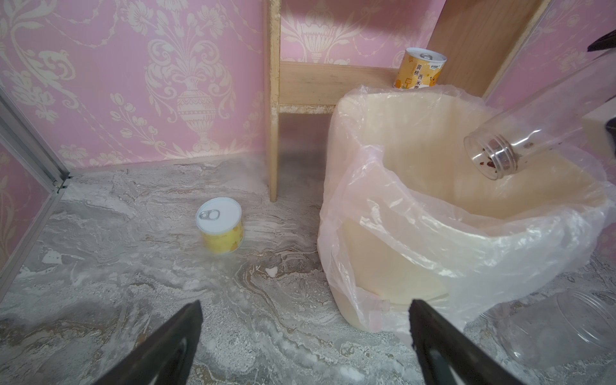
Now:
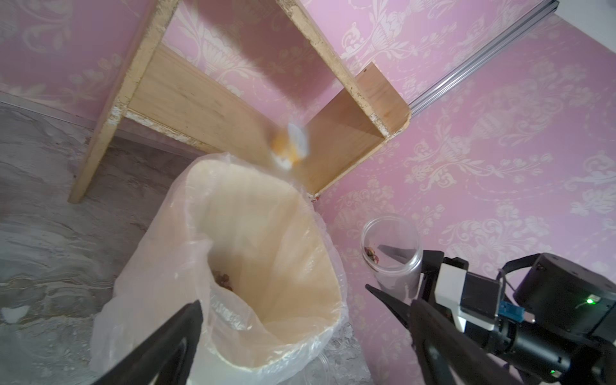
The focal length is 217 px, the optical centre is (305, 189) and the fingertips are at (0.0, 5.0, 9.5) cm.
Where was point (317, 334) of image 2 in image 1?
[575, 211]
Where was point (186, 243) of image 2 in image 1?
[361, 148]
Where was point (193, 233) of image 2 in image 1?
[363, 142]
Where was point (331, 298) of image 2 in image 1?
[575, 185]
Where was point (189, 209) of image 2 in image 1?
[351, 126]
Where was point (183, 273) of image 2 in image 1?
[370, 165]
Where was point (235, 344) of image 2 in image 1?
[452, 220]
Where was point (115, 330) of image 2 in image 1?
[334, 248]
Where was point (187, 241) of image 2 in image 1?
[361, 147]
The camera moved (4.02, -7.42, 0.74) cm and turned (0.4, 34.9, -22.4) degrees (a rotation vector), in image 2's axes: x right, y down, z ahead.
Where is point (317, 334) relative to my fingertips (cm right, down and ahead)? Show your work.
Same point in image 1: (575, 211)
Lens distortion: small, but non-square pixels can throw off triangulation
Depth by eye ≈ 22.5 cm
Right of the camera ≈ 1.2 cm
Down from the camera ≈ 14.1 cm
From the fingertips = (right, down, depth) - fingertips = (1.2, 14.1, 22.5) - (0.0, 5.0, 9.5) = (1.2, 9.1, 13.0) cm
Between the fingers? no
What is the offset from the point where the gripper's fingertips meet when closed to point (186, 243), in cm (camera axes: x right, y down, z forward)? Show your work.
Same point in image 1: (361, 148)
Lens distortion: small
Corrected for the turn = (361, 148) rotated by (-0.4, -34.9, 22.4) degrees = (240, 147)
Shift in y = 147 - 243 = -96 px
Pixels from centre = 147 - 189 = -42 px
Depth = (focal length · move down - pixels from centre · move ahead) / shift = (217 · (-7.42) - (-42) · 0.74) / (-96) = (-1610.14 - (-31.08)) / (-96) = -1579.06 / (-96) = 16.4 cm
Right of the camera ≈ -9.0 cm
Down from the camera ≈ 3.9 cm
From the fingertips = (right, down, depth) - fingertips = (-9.0, 3.9, 16.4) - (0.0, 5.0, 9.5) = (-9.0, -1.1, 6.9) cm
Between the fingers? no
